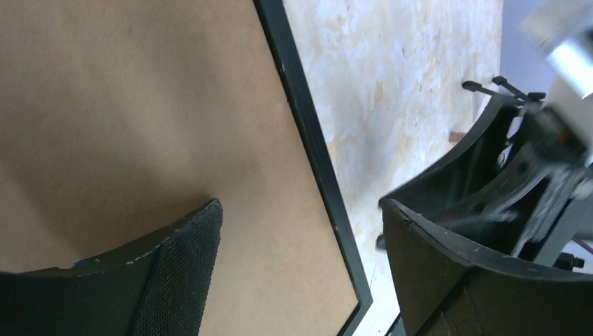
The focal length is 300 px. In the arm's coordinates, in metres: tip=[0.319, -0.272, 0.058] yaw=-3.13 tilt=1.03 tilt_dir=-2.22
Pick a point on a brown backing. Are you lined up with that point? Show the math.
Brown backing: at (139, 104)
Spot straight below the gripper: (251, 194)
Error right in the image ≈ -0.059 m
Error up in the image ≈ 0.049 m
Image right, in the arm's axes = (cos(yaw), sin(yaw)) = (cos(-3.13), sin(-3.13)) = (-1.000, -0.012)
Image up, in the arm's axes = (-sin(yaw), cos(yaw)) = (0.012, -1.000)
Move = error right * image right + error up * image up = -0.059 * (-1.000, -0.012) + 0.049 * (0.012, -1.000) = (0.060, -0.048) m
New position = tip + move = (0.319, -0.272) + (0.060, -0.048) = (0.379, -0.320) m
Distance to move = sqrt(0.060^2 + (-0.048)^2) = 0.077 m
Lined up (within 0.02 m)? 0.077 >= 0.02, so no
